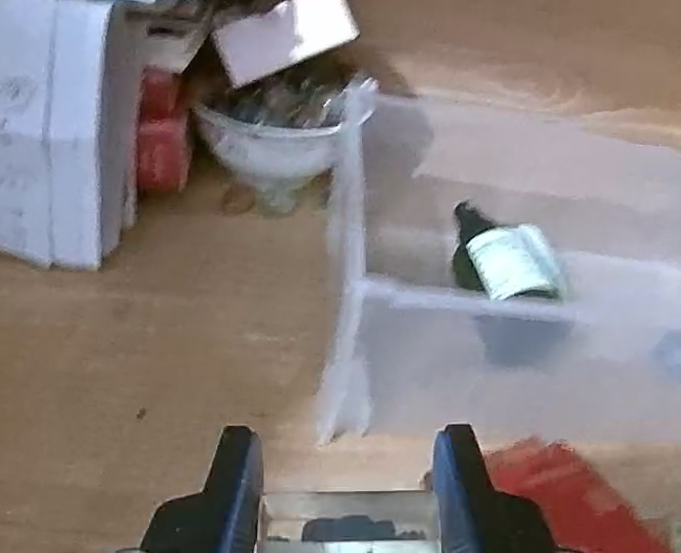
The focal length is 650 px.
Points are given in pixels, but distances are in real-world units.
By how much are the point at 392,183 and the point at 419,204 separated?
0.020 m

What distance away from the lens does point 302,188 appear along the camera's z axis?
14.91 inches

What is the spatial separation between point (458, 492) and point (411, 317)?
0.108 meters

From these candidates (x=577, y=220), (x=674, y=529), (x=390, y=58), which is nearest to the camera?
(x=674, y=529)

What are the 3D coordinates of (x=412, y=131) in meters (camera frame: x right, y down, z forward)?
(0.038, -0.076, 0.330)

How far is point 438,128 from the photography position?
12.94 inches

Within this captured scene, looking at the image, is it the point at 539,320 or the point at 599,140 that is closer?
the point at 539,320

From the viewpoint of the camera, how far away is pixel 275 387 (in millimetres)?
260

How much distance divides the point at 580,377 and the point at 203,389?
147mm

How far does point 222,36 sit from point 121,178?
3.64 inches

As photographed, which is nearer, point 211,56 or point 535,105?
point 211,56

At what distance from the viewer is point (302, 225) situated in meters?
0.356

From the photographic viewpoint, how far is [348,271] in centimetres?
20.0

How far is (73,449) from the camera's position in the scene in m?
0.219

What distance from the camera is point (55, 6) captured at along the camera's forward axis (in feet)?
0.731

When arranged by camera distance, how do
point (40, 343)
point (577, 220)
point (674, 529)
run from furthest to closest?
point (577, 220)
point (40, 343)
point (674, 529)

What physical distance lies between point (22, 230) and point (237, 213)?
0.120m

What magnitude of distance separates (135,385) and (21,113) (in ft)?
0.417

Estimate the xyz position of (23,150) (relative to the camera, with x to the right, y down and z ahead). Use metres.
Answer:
(-0.142, -0.056, 0.260)

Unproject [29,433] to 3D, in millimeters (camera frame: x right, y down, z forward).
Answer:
(-118, 59, 220)

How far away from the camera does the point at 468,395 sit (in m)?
0.231

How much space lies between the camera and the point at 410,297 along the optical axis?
19.8 cm

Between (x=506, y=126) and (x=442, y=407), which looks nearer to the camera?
(x=442, y=407)
